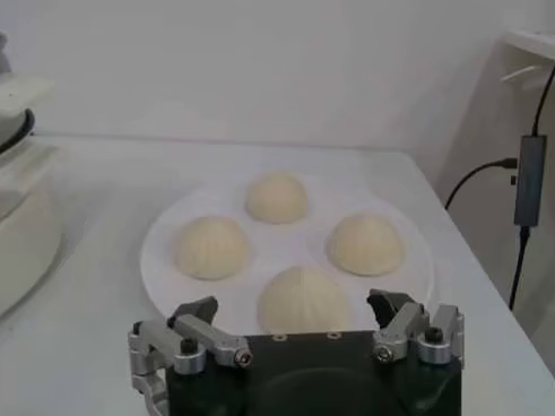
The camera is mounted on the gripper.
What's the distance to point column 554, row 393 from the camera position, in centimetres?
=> 29.9cm.
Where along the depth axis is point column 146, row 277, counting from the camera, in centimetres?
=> 36.0cm.
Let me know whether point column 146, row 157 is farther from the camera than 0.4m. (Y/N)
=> Y.
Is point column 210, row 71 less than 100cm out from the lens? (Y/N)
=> Y.
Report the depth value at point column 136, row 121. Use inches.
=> 27.7in.
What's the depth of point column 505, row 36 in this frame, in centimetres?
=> 59.1cm.
